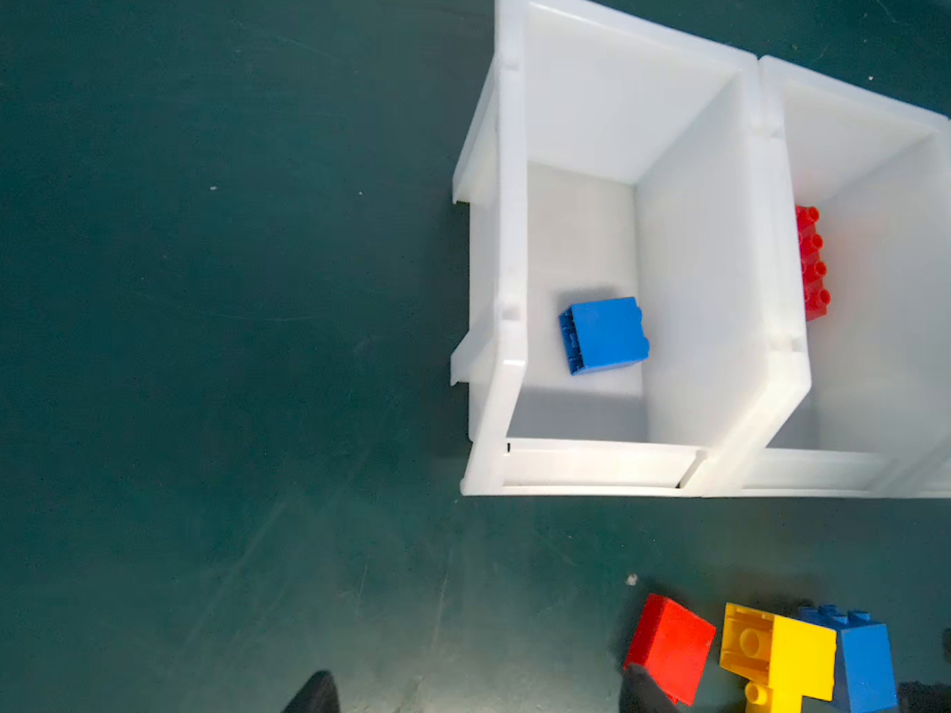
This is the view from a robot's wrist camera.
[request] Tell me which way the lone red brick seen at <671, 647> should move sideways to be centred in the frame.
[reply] left
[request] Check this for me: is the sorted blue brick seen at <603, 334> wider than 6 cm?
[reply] no
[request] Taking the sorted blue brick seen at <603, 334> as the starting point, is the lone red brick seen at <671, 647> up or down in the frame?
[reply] down
